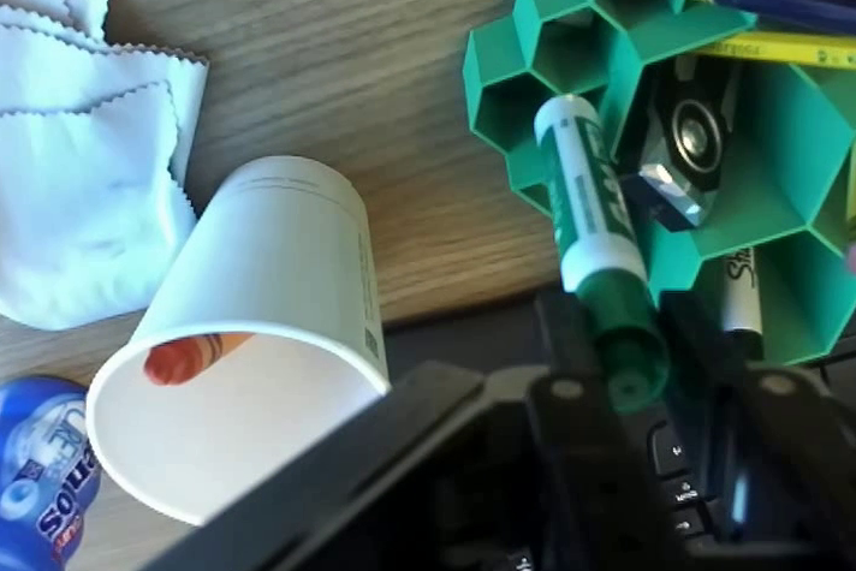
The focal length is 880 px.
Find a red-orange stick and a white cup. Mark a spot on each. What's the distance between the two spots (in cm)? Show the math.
Red-orange stick: pixel (186, 357), depth ≈ 22.6 cm
White cup: pixel (275, 251), depth ≈ 25.4 cm
Gap in the image plane ≈ 3.2 cm
Depth gap = 25.4 - 22.6 = 2.8 cm
Straight-line distance = √(gap in the image plane² + depth gap²) = √(3.2² + 2.8²) = 4.3 cm
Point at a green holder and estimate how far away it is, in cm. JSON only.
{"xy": [788, 131], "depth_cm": 24.4}
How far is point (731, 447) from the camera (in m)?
0.125
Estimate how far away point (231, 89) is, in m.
0.296
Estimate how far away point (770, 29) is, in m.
0.222
